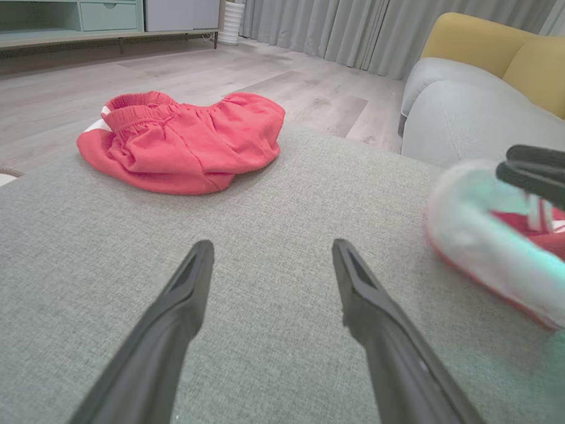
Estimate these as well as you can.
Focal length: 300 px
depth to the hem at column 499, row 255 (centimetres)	16.6
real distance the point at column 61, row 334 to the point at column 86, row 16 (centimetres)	202.4
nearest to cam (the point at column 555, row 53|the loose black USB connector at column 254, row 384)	not in view
